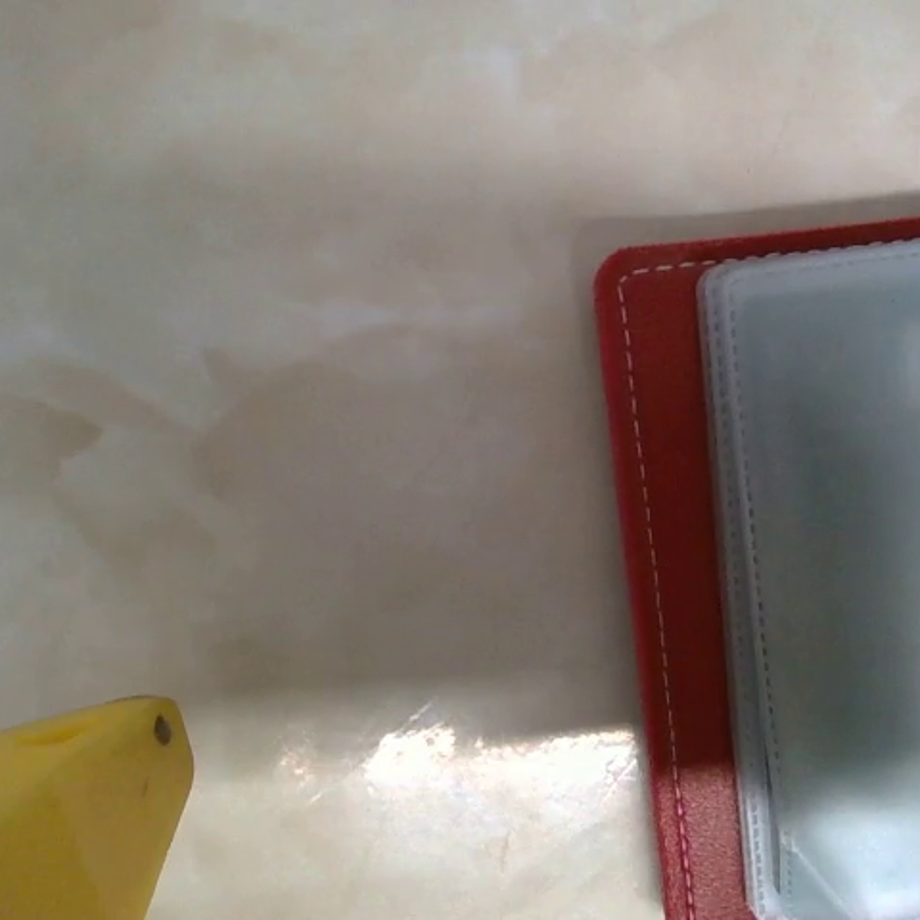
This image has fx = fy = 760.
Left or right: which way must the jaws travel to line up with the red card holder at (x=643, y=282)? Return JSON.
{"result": "right"}
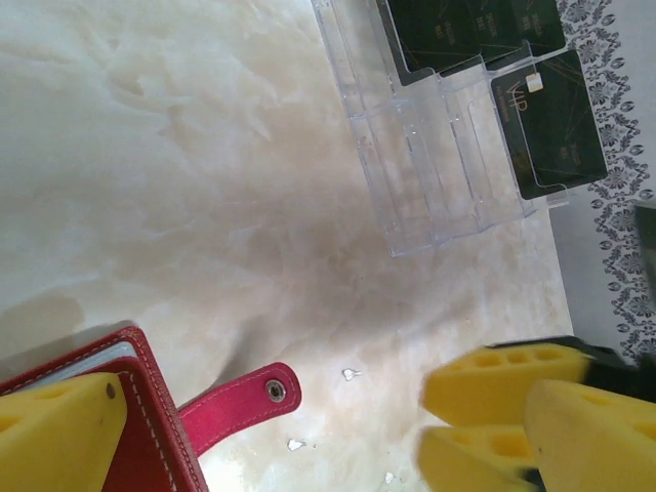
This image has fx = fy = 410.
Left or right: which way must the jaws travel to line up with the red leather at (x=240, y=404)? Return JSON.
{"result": "left"}
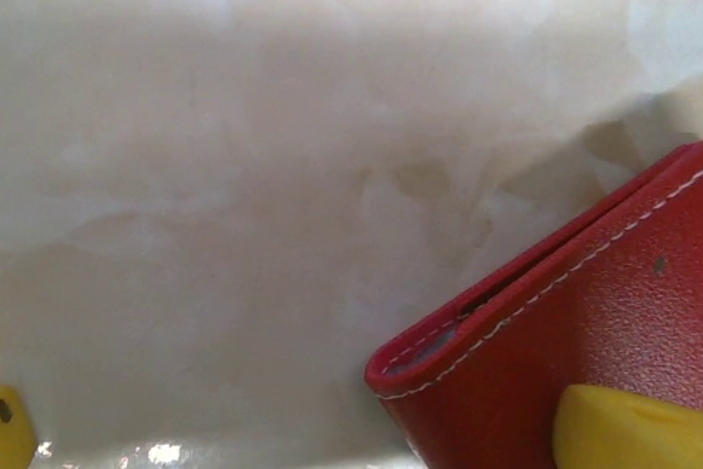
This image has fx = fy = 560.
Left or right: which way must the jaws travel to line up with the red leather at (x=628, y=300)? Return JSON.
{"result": "right"}
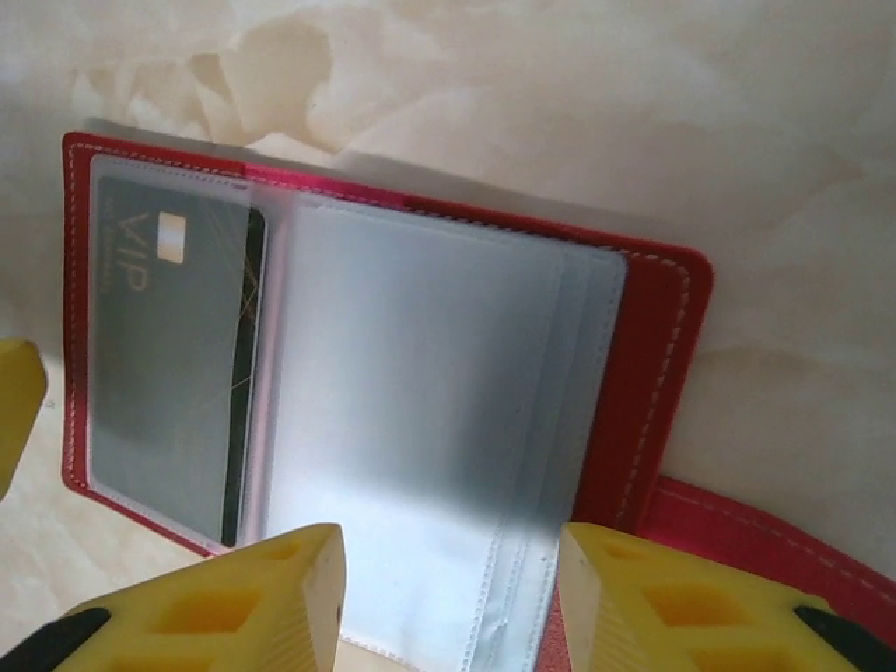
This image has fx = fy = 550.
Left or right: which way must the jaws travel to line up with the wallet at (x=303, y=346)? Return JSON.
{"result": "left"}
